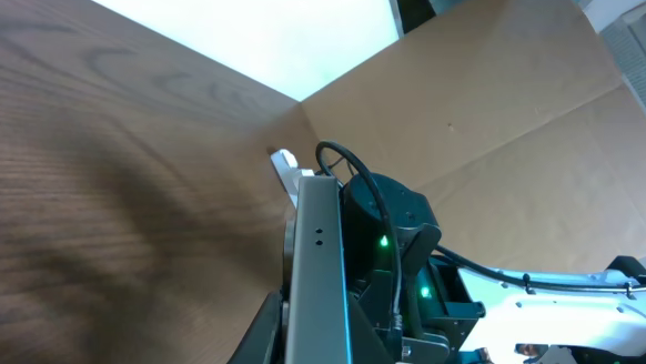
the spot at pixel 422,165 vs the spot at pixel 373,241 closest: spot at pixel 373,241
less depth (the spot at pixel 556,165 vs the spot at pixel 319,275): spot at pixel 319,275
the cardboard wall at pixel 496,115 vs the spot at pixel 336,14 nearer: spot at pixel 336,14
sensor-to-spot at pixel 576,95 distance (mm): 914
